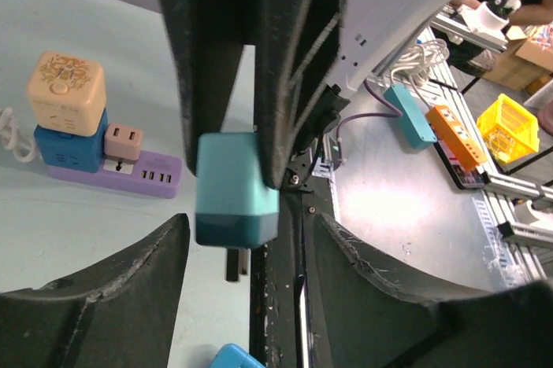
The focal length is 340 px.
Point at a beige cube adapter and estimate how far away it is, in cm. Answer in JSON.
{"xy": [66, 82], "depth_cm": 31.9}
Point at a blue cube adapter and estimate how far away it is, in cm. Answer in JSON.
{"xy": [235, 200], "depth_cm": 12.6}
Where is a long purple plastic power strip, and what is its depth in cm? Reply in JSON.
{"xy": [159, 163], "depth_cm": 44.5}
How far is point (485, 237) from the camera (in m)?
0.65
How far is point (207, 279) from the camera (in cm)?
42.0
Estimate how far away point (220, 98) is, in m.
0.15
